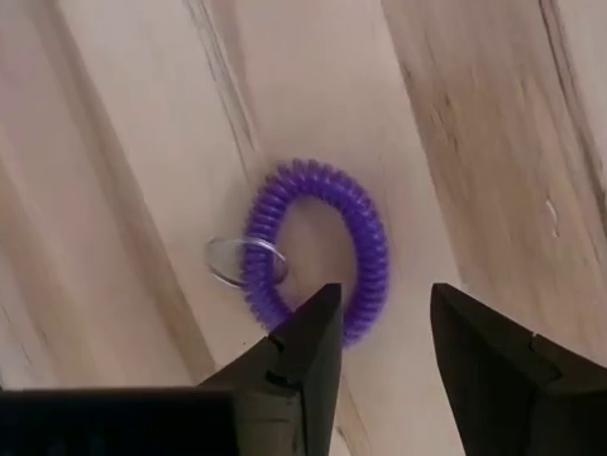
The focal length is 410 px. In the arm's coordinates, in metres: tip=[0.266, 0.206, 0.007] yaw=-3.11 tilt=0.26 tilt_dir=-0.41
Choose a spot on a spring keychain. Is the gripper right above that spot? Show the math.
Spring keychain: at (302, 179)
Where the gripper would land: (402, 276)
Error right in the image ≈ -0.028 m
Error up in the image ≈ 0.030 m
Image right, in the arm's axes = (cos(yaw), sin(yaw)) = (cos(-3.11), sin(-3.11)) = (-1.000, -0.032)
Image up, in the arm's axes = (-sin(yaw), cos(yaw)) = (0.032, -1.000)
Move = error right × image right + error up × image up = -0.028 × (-1.000, -0.032) + 0.030 × (0.032, -1.000) = (0.029, -0.029) m
New position = tip + move = (0.266, 0.206) + (0.029, -0.029) = (0.295, 0.177) m
Distance to move = √(0.029² + (-0.029)²) = 0.041 m
Lined up (within 0.02 m)? 0.041 ≥ 0.02, so no
